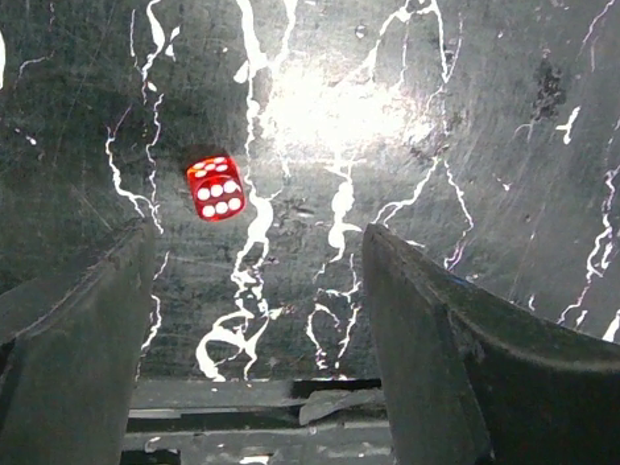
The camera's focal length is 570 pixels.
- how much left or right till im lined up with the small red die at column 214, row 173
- 0.6 inches to the left.
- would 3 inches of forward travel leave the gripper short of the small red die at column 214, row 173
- Nope.
